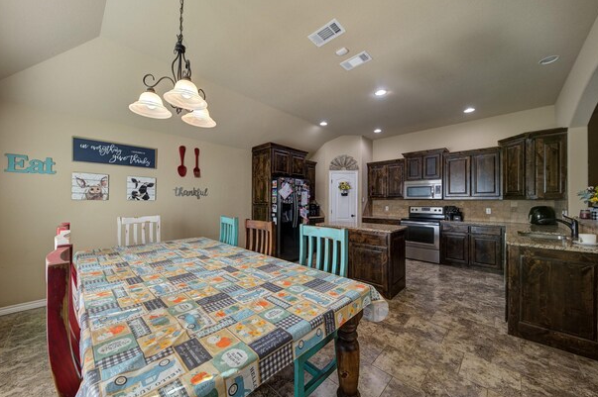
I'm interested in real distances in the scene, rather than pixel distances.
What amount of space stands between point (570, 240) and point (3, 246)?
5784 millimetres

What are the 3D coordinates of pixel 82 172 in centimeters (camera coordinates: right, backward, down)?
(-277, -276, -33)

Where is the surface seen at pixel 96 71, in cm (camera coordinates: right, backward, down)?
(-228, -246, -143)

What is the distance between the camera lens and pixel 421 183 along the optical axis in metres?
4.81

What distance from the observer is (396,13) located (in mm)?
1957

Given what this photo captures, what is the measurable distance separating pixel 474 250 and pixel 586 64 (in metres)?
2.85

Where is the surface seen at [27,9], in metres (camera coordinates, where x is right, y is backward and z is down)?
(-2.04, -1.63, -1.42)

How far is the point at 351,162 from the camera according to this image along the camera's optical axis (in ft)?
18.4

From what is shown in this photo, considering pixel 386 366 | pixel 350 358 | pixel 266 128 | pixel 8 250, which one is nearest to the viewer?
pixel 350 358

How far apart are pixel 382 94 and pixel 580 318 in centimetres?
315

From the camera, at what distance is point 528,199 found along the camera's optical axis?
3910 millimetres

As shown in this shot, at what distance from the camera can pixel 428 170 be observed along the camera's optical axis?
15.7 ft

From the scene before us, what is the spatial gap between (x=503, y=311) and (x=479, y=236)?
181 centimetres

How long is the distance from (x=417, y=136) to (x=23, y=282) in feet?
23.0

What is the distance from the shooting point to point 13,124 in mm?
2374

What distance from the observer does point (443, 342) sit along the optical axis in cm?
201

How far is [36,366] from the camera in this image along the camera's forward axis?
5.32 ft

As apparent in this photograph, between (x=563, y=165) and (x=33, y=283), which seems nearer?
(x=33, y=283)

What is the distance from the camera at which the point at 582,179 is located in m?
3.15

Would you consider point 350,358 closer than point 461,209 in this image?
Yes

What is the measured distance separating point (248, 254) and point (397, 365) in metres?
1.44

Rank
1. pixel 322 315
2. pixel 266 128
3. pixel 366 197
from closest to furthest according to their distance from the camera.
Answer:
1. pixel 322 315
2. pixel 266 128
3. pixel 366 197

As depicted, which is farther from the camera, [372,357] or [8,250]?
[8,250]
